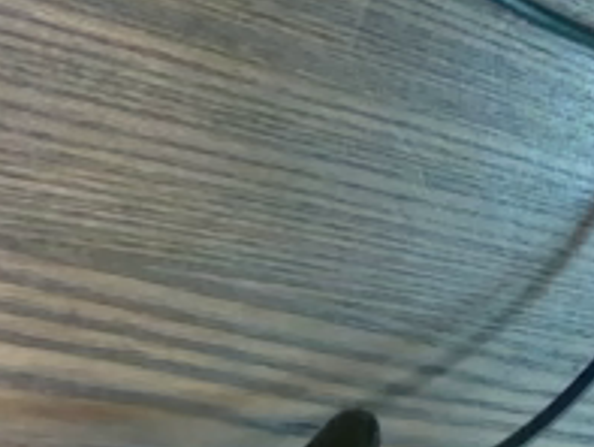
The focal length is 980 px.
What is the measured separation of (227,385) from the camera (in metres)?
0.185

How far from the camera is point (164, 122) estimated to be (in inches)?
6.31

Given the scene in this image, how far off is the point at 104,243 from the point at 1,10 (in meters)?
0.040

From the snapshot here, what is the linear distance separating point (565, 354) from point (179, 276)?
8.7 centimetres

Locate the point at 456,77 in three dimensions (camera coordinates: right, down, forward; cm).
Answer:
(2.8, -2.6, 17.2)

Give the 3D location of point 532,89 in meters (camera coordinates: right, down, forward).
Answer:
(0.044, -0.025, 0.178)

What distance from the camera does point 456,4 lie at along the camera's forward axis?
16.6 cm

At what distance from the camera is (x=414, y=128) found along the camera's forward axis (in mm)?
174

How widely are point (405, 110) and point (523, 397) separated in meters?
0.075

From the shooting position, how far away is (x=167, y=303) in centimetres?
17.4

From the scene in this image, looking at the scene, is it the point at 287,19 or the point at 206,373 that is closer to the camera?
the point at 287,19

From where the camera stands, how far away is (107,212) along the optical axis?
0.164m

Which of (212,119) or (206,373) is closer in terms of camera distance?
(212,119)

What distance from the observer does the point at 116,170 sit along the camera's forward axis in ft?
0.530

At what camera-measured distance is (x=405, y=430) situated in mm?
204

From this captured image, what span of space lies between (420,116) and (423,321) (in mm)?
43

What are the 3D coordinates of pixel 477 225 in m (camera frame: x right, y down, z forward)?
(0.035, 0.000, 0.187)

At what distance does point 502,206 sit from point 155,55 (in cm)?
7.2

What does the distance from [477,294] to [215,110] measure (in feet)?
0.220

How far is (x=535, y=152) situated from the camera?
18.4cm
